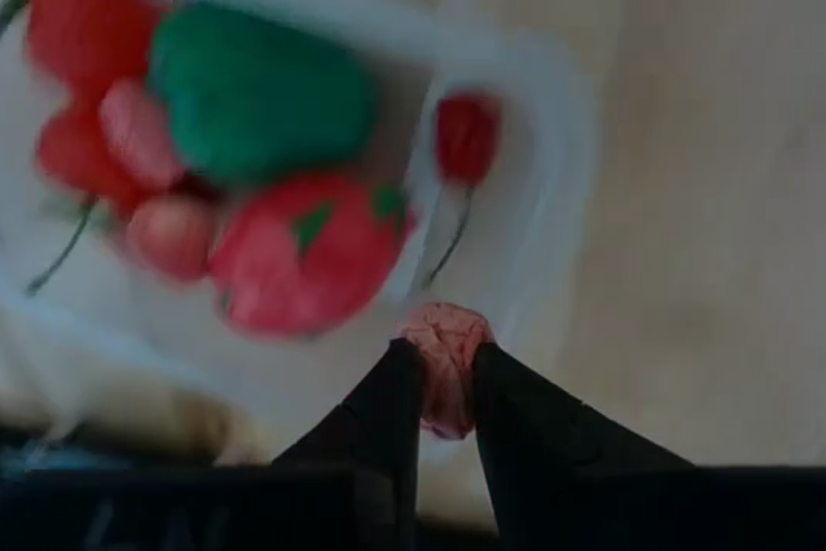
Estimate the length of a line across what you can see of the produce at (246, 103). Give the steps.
Real size ≈ 5.9 cm
Edges: (149, 74), (367, 141)
Size in pixels = √((367 − 149)² + (141 − 74)²) = 228 px
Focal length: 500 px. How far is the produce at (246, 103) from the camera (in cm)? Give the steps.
Depth = focal length × real size / size in pixels = 500 × 5.9 / 228 = 12.9 cm
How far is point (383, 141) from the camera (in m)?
0.159
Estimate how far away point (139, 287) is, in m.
0.216
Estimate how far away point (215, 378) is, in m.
0.235
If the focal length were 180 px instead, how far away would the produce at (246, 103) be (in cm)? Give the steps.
Depth = focal length × real size / size in pixels = 180 × 5.9 / 228 = 4.7 cm
